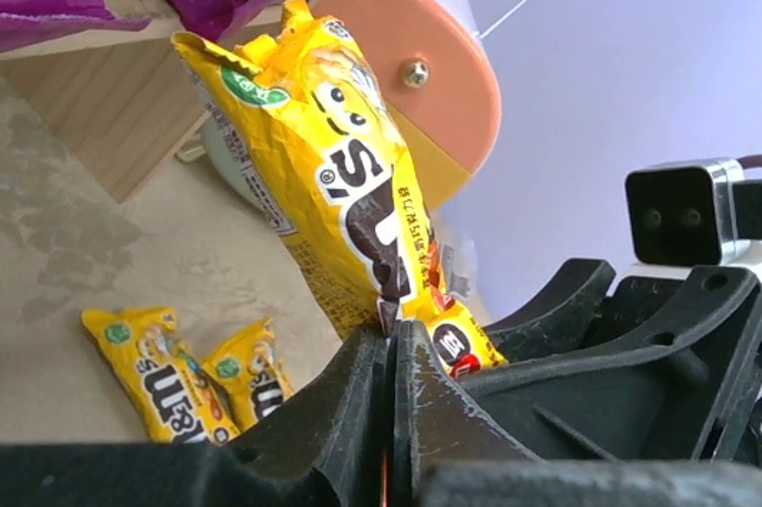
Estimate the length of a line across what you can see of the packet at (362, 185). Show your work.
Physical span: about 3.4 cm
Edges: (275, 231), (411, 161)
Apparent span = sqrt((411 - 275)^2 + (231 - 161)^2) = 153 px
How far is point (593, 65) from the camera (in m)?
0.805
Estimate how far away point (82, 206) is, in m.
0.426
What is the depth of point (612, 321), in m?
0.228
